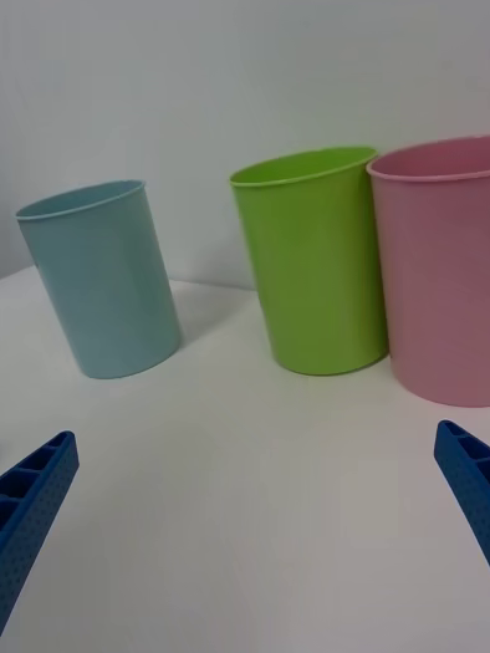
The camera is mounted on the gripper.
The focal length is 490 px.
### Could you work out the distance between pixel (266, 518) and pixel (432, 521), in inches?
~4.9 inches

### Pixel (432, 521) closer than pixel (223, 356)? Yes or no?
yes

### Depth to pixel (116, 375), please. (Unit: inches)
24.6 inches from the camera.

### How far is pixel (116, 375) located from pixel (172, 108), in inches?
14.8 inches

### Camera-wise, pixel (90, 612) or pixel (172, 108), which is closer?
Pixel (90, 612), I think.

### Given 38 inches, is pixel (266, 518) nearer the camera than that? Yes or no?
yes

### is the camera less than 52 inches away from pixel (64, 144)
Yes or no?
yes

